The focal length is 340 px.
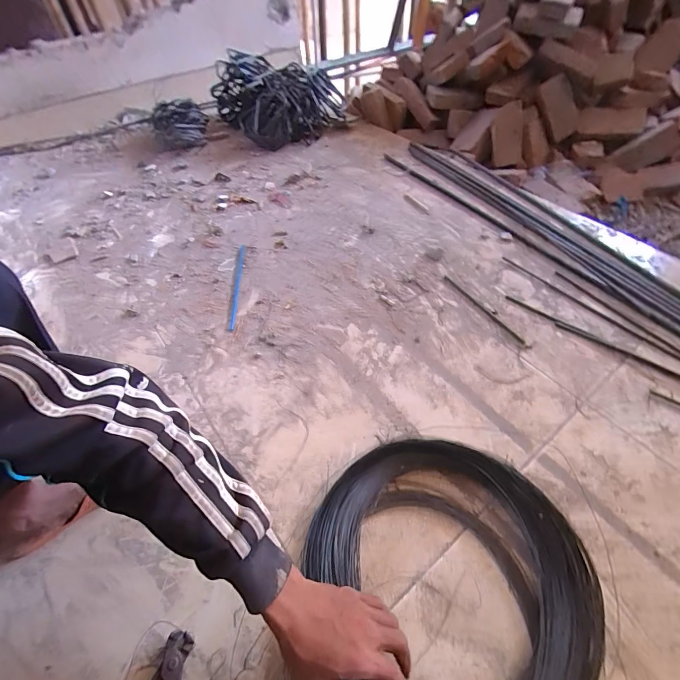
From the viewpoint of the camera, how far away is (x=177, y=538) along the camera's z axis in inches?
12.13

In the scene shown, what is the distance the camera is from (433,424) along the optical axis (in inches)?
21.11

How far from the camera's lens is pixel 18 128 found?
3.510 feet

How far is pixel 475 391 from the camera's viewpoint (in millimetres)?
578

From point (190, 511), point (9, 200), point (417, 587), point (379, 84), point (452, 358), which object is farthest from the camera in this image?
point (379, 84)

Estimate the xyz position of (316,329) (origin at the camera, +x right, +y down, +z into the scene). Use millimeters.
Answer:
(-47, -21, 674)

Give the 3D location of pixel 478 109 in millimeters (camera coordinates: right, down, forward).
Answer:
(449, -747, 1103)

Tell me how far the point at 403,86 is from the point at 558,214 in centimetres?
76.0

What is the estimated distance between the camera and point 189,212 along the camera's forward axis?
0.911m

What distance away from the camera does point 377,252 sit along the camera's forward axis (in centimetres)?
81.8

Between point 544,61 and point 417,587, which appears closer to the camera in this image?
point 417,587

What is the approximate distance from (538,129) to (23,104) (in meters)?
1.610

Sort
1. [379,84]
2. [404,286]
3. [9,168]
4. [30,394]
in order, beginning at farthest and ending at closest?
1. [379,84]
2. [9,168]
3. [404,286]
4. [30,394]

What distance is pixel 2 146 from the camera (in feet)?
3.503

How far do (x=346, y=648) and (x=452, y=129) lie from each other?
1.366 m

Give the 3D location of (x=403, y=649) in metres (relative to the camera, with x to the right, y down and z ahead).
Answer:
(0.061, 0.297, 0.328)

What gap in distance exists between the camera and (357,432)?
54.0 cm

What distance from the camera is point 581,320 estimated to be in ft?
2.129

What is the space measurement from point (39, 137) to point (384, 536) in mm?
1531

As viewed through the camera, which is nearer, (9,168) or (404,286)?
(404,286)

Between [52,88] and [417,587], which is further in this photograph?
[52,88]

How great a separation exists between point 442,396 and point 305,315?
0.310 meters

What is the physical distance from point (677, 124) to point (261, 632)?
1.522 m
